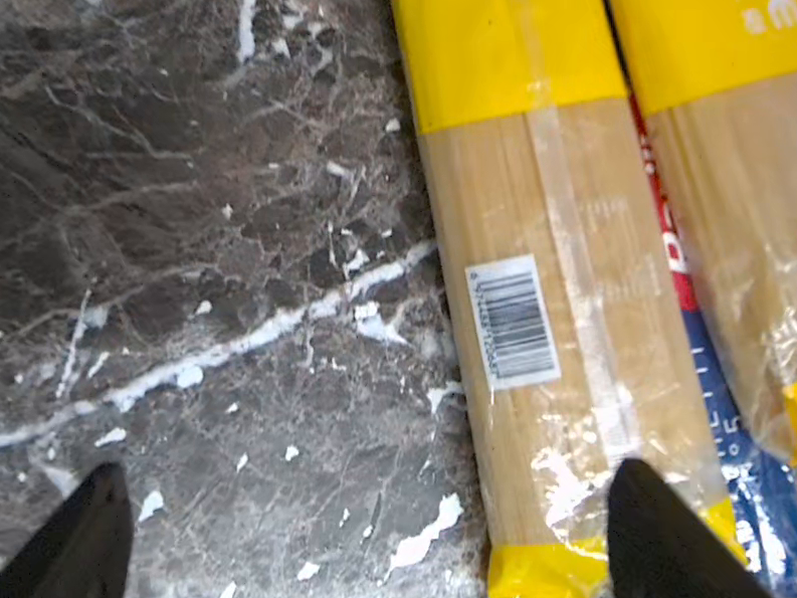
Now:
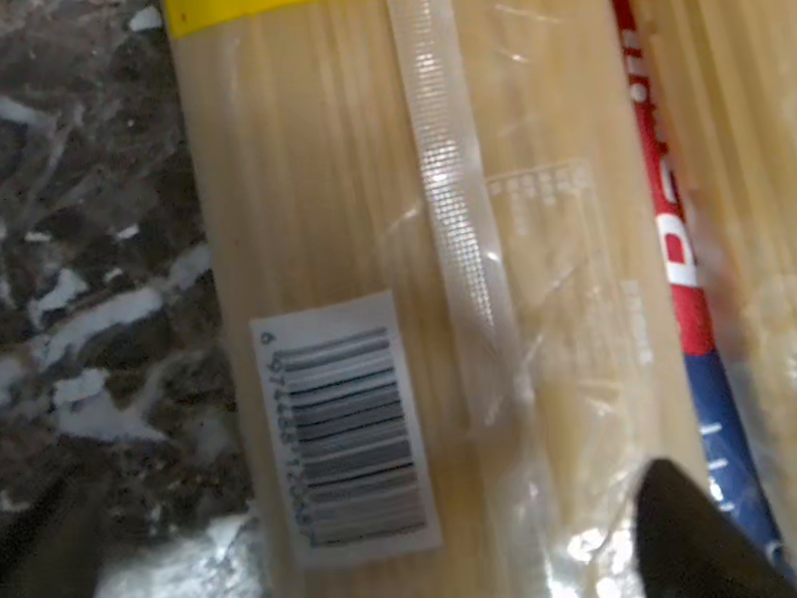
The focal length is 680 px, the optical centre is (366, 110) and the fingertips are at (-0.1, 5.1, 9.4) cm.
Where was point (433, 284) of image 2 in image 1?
[552, 253]
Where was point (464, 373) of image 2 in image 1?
[569, 296]
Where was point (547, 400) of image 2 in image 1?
[609, 311]
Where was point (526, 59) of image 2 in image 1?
[593, 147]
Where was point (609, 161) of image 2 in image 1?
[636, 198]
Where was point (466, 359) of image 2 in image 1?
[569, 289]
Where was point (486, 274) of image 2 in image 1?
[578, 249]
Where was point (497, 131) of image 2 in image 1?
[580, 181]
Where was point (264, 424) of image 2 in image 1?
[472, 319]
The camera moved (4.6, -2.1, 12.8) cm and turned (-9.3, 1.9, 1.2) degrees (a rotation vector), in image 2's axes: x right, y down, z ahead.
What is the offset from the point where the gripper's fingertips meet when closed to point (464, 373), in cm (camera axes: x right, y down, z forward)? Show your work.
In image 1: (569, 296)
Lens distortion: small
Without the rotation = (569, 296) rotated by (9.3, -1.9, -1.2) degrees = (542, 176)
Disparity in y = 176 - 373 = -197 px
Pixels from centre = 176 - 110 = 66 px
Depth = (focal length * move down - pixels from centre * move ahead) / disparity = (680 * (-2.1) - 66 * 12.8) / (-197) = (-1428 - 844.8) / (-197) = -2272.8 / (-197) = 11.5 cm
Right of the camera: about 1.7 cm
Down from the camera: about 4.2 cm
Offset = (right, down, depth) - fingertips = (1.7, 4.2, 11.5) - (-0.1, 5.1, 9.4) = (1.8, -0.9, 2.1) cm
Between the fingers? no
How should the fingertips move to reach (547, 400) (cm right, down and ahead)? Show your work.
In image 1: (609, 311)
Lens distortion: small
Without the rotation = (609, 311) rotated by (9.3, -1.9, -1.2) degrees = (579, 189)
Disparity in y = 189 - 400 = -211 px
Pixels from centre = 189 - 110 = 79 px
Depth = (focal length * move down - pixels from centre * move ahead) / disparity = (680 * (-2.1) - 79 * 12.8) / (-211) = (-1428 - 1011.2) / (-211) = -2439.2 / (-211) = 11.6 cm
Right of the camera: about 3.1 cm
Down from the camera: about 4.6 cm
Offset = (right, down, depth) - fingertips = (3.1, 4.6, 11.6) - (-0.1, 5.1, 9.4) = (3.2, -0.5, 2.2) cm
Between the fingers? no
